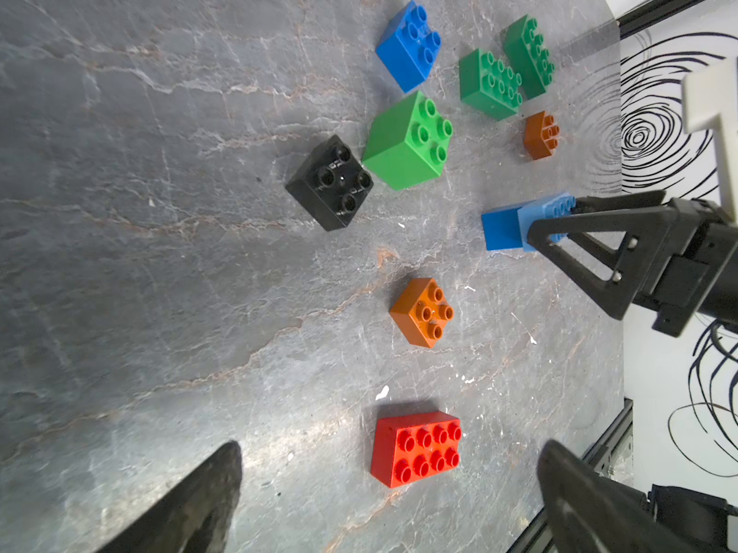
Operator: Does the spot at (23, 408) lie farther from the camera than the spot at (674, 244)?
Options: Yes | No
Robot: No
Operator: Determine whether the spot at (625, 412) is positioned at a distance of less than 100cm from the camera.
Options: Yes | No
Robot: Yes
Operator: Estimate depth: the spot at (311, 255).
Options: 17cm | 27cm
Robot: 17cm
